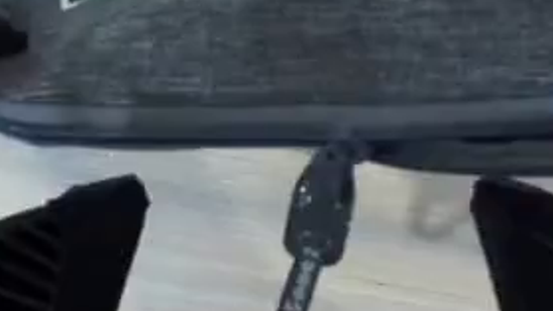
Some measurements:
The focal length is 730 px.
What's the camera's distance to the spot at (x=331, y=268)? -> That's 0.332 m.
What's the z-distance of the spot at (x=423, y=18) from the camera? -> I'd say 0.192 m.
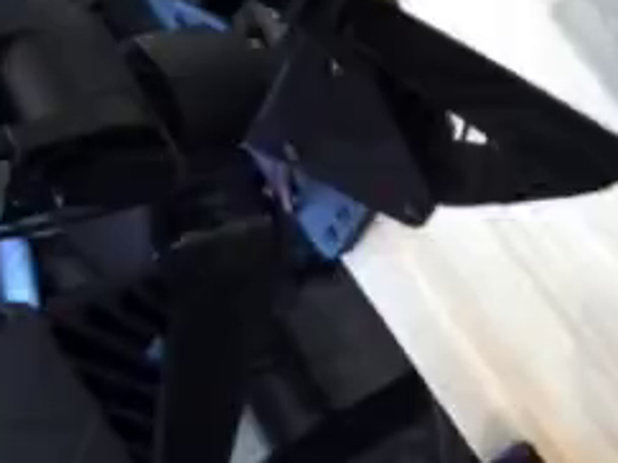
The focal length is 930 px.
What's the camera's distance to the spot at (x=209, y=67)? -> That's 0.449 m.
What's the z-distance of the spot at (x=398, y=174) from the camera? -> I'd say 0.240 m.
